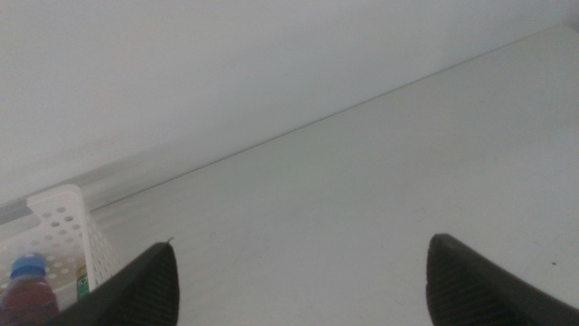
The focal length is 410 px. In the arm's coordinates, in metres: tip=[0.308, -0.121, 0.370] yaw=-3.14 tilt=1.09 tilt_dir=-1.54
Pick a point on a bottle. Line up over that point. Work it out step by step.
Bottle: pixel (29, 306)
Where the gripper would land: below the image
Offset right in the image ≈ -0.301 m
Offset up in the image ≈ 0.117 m
Image right, in the arm's axes = (cos(yaw), sin(yaw)) = (cos(-3.14), sin(-3.14)) = (-1.000, -0.002)
Image up, in the arm's axes = (-sin(yaw), cos(yaw)) = (0.002, -1.000)
Move = offset right · image right + offset up · image up = -0.301 · (-1.000, -0.002) + 0.117 · (0.002, -1.000) = (0.301, -0.116) m
Goal = tip + move = (0.308, -0.121) + (0.301, -0.116) = (0.609, -0.237) m
Distance to move = √(0.301² + (-0.116)²) = 0.323 m
Lined up before moving (within 0.02 m)? 0.323 ≥ 0.02, so no
